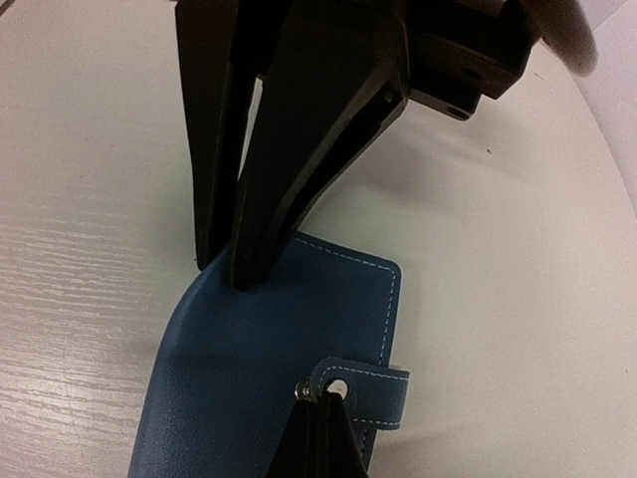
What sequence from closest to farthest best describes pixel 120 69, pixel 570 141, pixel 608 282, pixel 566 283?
pixel 120 69 < pixel 566 283 < pixel 608 282 < pixel 570 141

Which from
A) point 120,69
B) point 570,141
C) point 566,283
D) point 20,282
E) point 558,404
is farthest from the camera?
point 570,141

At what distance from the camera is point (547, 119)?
0.292 meters

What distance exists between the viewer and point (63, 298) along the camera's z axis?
0.094 metres

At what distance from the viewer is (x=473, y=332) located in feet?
0.492

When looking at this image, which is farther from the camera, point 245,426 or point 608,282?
point 608,282

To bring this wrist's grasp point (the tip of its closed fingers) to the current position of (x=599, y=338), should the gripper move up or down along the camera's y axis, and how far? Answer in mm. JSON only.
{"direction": "down", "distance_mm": 26}

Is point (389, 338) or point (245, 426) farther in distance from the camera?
point (389, 338)

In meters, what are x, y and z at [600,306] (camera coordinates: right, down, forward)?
(0.243, 0.056, 0.212)

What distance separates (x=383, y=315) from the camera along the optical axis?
120 millimetres

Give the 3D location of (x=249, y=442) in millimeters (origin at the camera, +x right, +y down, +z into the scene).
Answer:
(-19, 63, 93)

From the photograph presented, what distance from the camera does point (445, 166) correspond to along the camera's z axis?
18.4 cm

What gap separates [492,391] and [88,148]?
21.3 cm

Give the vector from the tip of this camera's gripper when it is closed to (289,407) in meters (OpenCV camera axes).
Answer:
(-0.007, 0.002, 0.007)

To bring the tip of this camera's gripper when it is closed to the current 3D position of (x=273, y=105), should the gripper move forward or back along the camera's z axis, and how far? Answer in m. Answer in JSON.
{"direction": "back", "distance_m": 0.029}

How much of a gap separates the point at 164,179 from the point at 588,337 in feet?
0.951

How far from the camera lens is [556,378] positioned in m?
0.164

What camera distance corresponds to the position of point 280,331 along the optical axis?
10.6 cm

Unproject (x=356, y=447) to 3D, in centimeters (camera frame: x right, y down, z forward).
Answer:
(1.0, 4.6, 6.6)

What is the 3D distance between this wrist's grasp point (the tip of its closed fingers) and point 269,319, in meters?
0.032

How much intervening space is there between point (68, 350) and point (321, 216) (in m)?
0.109

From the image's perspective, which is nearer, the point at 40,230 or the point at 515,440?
the point at 40,230

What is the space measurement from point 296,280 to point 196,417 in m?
0.055

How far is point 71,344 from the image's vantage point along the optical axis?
0.090m

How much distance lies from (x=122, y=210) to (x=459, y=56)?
0.385 feet

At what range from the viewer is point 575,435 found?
0.155 metres

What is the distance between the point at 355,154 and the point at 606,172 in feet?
1.473
